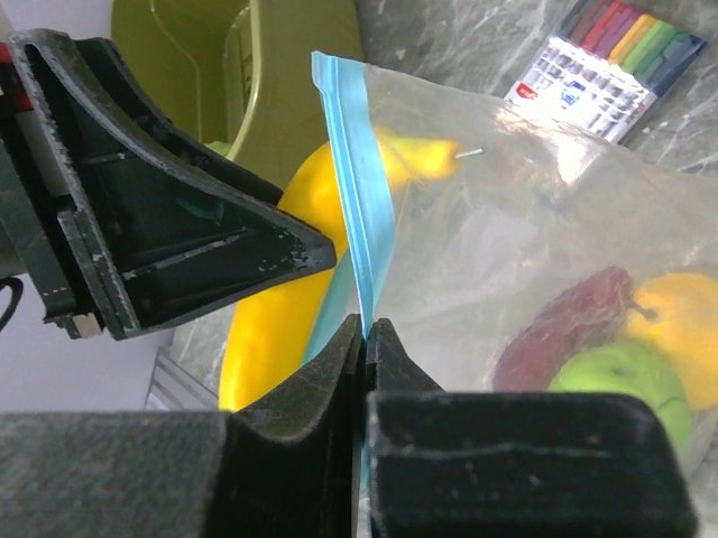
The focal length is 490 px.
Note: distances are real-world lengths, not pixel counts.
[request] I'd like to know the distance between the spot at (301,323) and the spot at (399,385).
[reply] Approximately 12.5 centimeters.
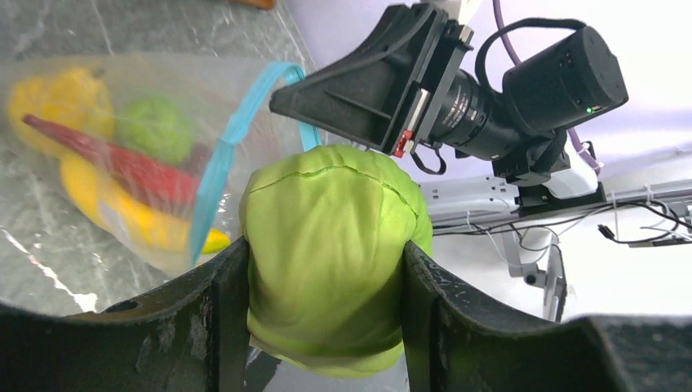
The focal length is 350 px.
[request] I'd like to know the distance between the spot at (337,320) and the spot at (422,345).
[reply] Approximately 3.6 centimeters.
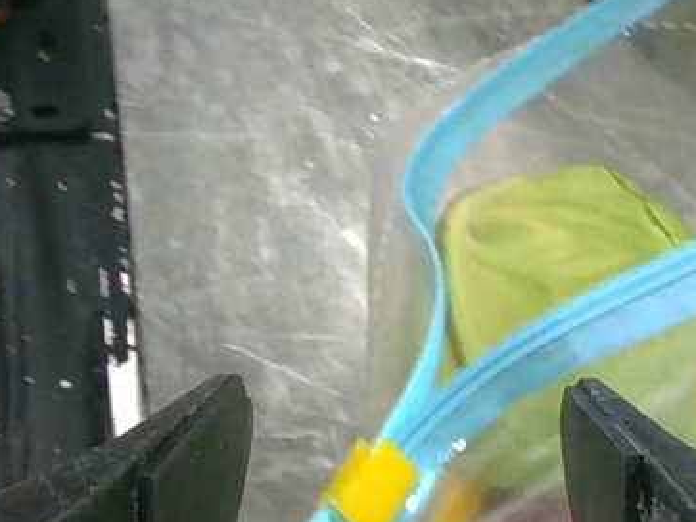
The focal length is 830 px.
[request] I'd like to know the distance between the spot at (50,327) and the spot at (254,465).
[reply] Approximately 9.4 centimeters.
